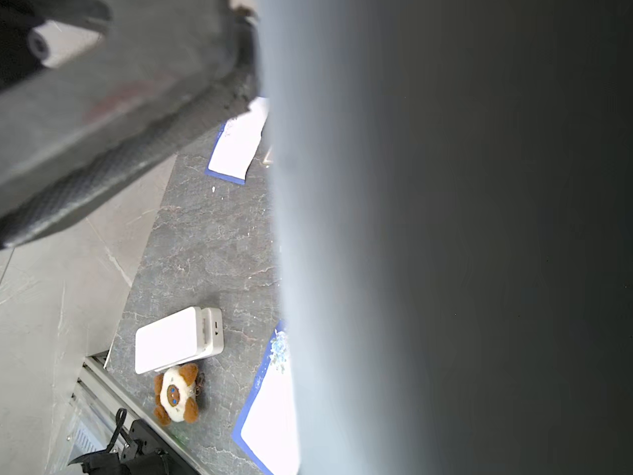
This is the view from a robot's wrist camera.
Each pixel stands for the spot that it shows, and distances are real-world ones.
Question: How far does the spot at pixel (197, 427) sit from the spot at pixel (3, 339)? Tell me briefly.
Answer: Close to 38.6 cm.

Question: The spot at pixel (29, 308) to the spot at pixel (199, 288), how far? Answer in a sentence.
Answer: My estimate is 31.7 cm.

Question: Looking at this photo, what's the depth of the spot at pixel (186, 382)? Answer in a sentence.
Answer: That's 53.1 cm.

